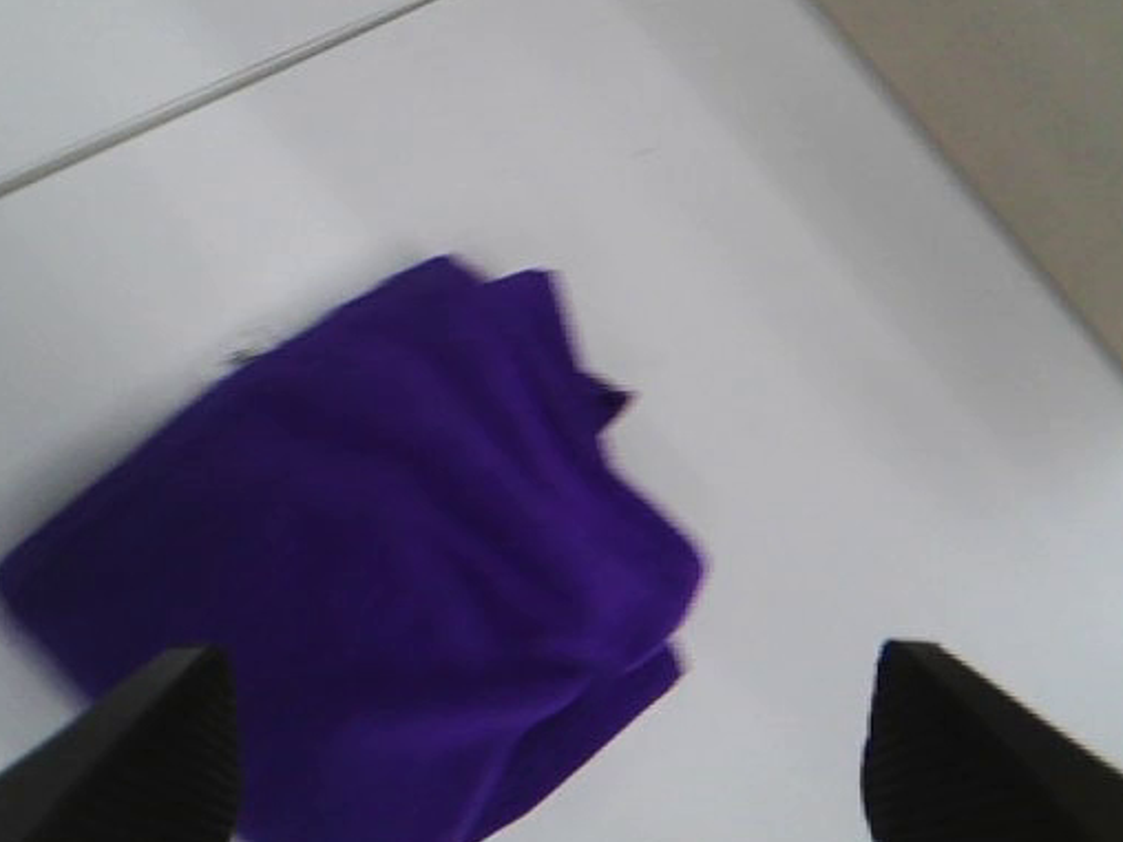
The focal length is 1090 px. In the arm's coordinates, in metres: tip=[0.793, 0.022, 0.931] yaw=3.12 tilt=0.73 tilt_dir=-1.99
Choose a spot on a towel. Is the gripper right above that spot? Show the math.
Towel: pixel (359, 595)
Spot straight below the gripper: (297, 748)
Offset right in the picture ≈ 0.011 m
Offset up in the picture ≈ 0.040 m
Picture right, in the arm's axes = (cos(yaw), sin(yaw)) = (cos(3.12), sin(3.12)) = (-1.000, 0.022)
Picture up, in the arm's axes = (-sin(yaw), cos(yaw)) = (-0.022, -1.000)
Move = offset right × picture right + offset up × picture up = 0.011 × (-1.000, 0.022) + 0.040 × (-0.022, -1.000) = (-0.012, -0.040) m
New position = tip + move = (0.793, 0.022) + (-0.012, -0.040) = (0.781, -0.018) m
Distance to move = √((-0.012)² + (-0.040)²) = 0.042 m
Lined up (within 0.02 m)? 0.042 ≥ 0.02, so no
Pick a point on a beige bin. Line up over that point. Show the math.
Beige bin: pixel (1042, 133)
Spot straight below the gripper: (297, 748)
Offset right in the picture ≈ 0.276 m
Offset up in the picture ≈ 0.244 m
Picture right, in the arm's axes = (cos(yaw), sin(yaw)) = (cos(3.12), sin(3.12)) = (-1.000, 0.022)
Picture up, in the arm's axes = (-sin(yaw), cos(yaw)) = (-0.022, -1.000)
Move = offset right × picture right + offset up × picture up = 0.276 × (-1.000, 0.022) + 0.244 × (-0.022, -1.000) = (-0.281, -0.238) m
New position = tip + move = (0.793, 0.022) + (-0.281, -0.238) = (0.512, -0.216) m
Distance to move = √((-0.281)² + (-0.238)²) = 0.368 m
Lined up already (within 0.02 m)? 0.368 ≥ 0.02, so no
